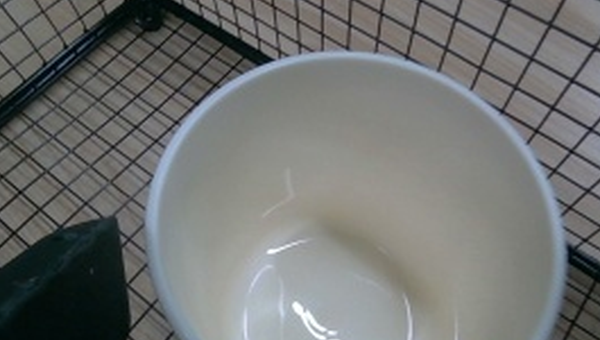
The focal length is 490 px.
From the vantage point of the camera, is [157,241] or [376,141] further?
[376,141]

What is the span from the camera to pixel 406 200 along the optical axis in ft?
0.474

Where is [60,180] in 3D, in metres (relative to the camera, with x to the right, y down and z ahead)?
(-0.104, 0.005, 0.219)

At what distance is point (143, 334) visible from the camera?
0.601ft

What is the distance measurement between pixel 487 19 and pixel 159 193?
0.215 m

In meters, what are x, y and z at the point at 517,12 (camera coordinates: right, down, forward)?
(0.113, -0.081, 0.254)

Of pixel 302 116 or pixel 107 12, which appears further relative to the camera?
pixel 107 12

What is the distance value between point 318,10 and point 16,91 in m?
0.151

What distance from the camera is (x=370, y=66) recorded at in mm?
120

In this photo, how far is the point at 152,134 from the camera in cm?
22.9

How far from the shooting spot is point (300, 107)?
129mm

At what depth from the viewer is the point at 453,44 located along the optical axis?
0.246m

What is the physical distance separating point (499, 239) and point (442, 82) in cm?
3.9

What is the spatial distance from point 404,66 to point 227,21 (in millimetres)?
158

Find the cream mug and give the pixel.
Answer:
(356, 245)

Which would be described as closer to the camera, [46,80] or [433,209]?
[433,209]

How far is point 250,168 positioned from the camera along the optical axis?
0.137 meters

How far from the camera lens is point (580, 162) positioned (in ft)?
0.689
